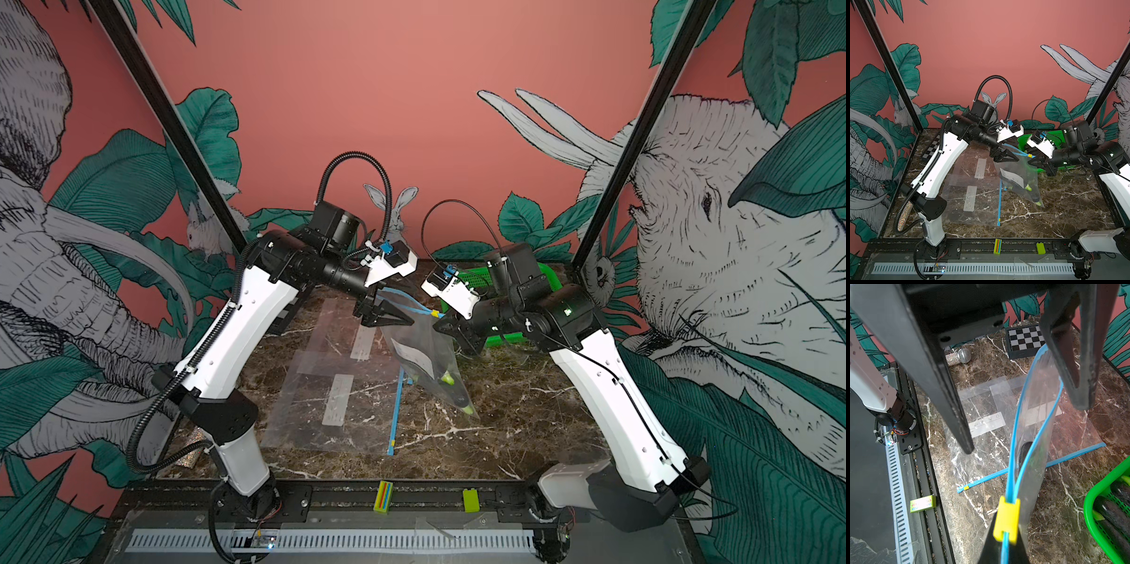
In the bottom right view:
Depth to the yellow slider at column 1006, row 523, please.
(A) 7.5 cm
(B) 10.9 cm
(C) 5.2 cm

(A)

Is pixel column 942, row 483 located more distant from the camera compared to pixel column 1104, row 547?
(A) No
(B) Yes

(B)

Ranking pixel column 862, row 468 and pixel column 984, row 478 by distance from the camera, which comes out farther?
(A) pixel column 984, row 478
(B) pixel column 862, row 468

(B)

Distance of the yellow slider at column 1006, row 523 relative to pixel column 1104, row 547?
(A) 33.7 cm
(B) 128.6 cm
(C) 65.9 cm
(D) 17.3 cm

(A)

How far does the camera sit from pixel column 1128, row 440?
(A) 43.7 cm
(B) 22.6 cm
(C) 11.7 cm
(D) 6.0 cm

(A)

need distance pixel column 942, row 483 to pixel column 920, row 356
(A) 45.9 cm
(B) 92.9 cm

(A)

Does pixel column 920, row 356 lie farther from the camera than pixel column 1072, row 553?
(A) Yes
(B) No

(B)

